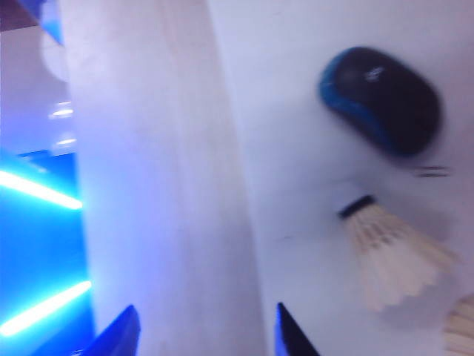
Prompt: does the badminton ball seen at x=387, y=241 fall within 30 cm of gripper tips
Response: yes

Prompt: does the mouse seen at x=381, y=96 fall within 9.1 cm of gripper tips
Response: no

